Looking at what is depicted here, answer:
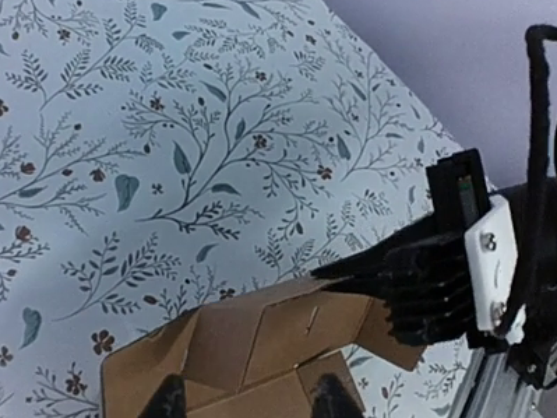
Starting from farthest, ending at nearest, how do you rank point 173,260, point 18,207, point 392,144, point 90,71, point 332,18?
1. point 332,18
2. point 392,144
3. point 90,71
4. point 173,260
5. point 18,207

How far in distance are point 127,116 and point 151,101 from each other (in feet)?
0.101

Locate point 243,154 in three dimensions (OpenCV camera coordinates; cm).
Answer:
(-3.2, -5.1, 44.0)

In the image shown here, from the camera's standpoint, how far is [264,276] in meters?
0.392

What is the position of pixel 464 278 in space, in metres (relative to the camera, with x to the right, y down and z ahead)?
(0.062, 0.024, 0.151)

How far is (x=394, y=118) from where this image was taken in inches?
23.65

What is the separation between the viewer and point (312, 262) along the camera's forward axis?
424 mm

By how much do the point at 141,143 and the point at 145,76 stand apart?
7.8 cm

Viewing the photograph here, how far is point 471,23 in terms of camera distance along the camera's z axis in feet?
2.011

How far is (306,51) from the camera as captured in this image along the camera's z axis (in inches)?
22.52

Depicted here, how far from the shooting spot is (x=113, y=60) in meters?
0.409

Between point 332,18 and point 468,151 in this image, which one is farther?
point 332,18

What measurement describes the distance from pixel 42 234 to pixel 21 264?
0.028 meters

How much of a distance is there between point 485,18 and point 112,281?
590 millimetres

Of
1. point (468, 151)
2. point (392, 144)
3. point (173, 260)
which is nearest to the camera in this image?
point (468, 151)

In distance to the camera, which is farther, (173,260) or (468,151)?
(173,260)

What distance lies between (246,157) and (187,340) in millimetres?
228

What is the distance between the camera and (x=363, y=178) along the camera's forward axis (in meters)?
0.514

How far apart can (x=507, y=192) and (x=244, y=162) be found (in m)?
0.262

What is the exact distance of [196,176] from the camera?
402 millimetres

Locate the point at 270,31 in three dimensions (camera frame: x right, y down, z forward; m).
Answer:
(-0.009, -0.216, 0.554)

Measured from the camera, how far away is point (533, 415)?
482 mm
